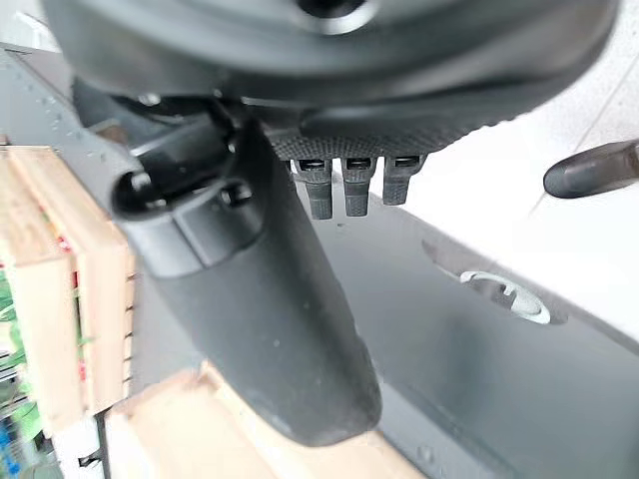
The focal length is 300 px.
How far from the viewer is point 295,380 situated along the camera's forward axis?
0.075 m

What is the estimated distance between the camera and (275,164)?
6.1 cm

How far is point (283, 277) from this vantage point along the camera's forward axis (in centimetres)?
6.3

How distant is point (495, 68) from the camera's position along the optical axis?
4.8 centimetres

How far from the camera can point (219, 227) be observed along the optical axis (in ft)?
0.175

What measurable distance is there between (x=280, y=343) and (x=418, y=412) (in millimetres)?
263

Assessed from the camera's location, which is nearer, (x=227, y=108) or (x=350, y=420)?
(x=227, y=108)

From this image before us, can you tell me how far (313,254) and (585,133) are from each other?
2.195ft

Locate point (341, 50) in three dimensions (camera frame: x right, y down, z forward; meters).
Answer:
(0.004, -0.030, 0.045)

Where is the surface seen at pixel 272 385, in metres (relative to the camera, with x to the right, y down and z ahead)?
(-0.011, 0.034, 0.074)

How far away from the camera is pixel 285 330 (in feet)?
0.221

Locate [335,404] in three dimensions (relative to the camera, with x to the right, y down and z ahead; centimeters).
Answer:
(0.5, 4.4, 8.5)

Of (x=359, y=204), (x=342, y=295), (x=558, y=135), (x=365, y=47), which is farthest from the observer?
(x=558, y=135)

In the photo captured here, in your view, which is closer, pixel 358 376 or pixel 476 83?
pixel 476 83

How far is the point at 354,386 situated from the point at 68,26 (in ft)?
0.322

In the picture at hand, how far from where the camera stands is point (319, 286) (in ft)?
0.236

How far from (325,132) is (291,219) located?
0.020 metres

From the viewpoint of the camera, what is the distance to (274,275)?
6.2cm

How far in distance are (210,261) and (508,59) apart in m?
0.060

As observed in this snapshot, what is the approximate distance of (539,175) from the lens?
55.4 centimetres

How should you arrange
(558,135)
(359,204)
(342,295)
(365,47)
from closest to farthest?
1. (365,47)
2. (342,295)
3. (359,204)
4. (558,135)

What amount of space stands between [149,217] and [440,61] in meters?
0.054

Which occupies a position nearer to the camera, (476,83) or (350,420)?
(476,83)
